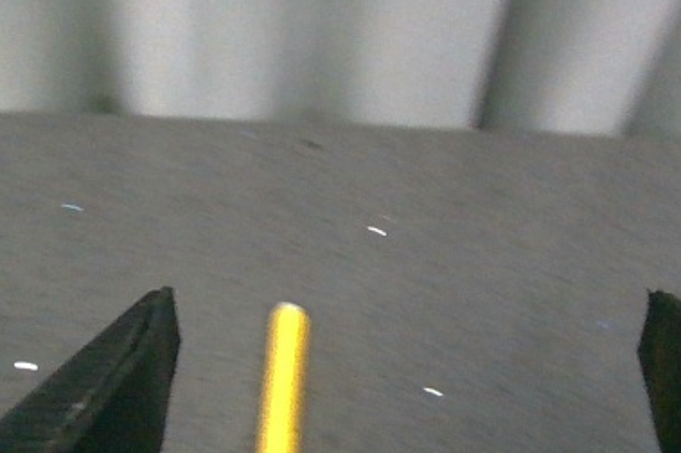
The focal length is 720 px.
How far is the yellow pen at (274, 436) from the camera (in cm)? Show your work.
Physical span ≈ 2.1 cm
Endpoints: (256, 435), (300, 439)
Apparent span = sqrt((300 - 256)^2 + (439 - 435)^2) = 44 px
Distance from the camera = focal length * physical span / apparent span = 720 * 2.1 / 44 = 34.4 cm
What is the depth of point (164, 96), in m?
0.524
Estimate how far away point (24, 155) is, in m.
0.457
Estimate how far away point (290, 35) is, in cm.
51.5
